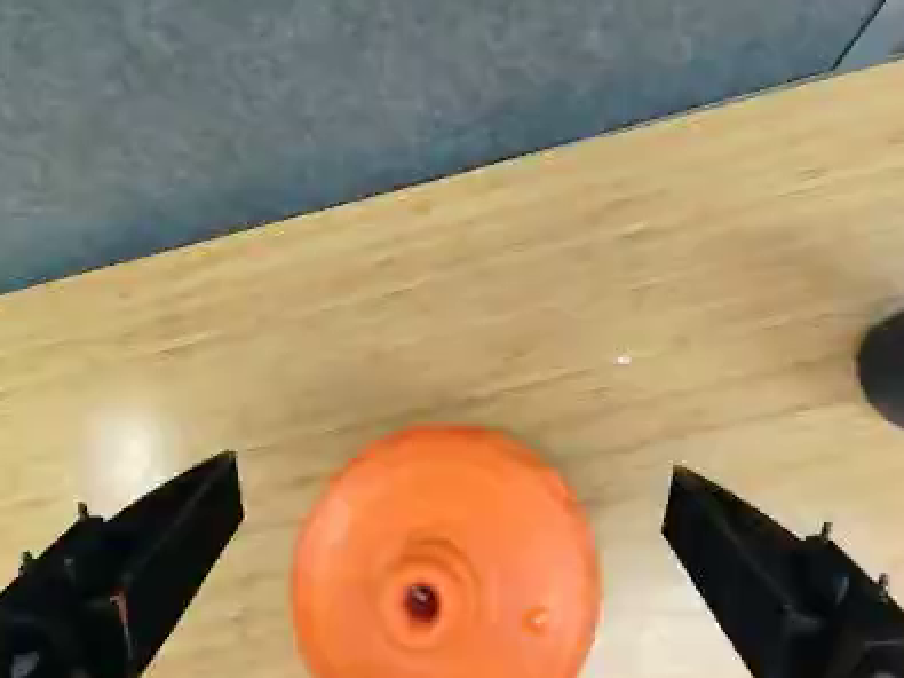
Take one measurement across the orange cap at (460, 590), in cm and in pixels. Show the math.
Physical size ~ 6.8 cm
Edges: (294, 590), (598, 590)
Apparent size = 598 - 294 = 304 px
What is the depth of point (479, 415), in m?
0.333
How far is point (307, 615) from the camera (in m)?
0.124
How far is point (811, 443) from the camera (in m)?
0.306
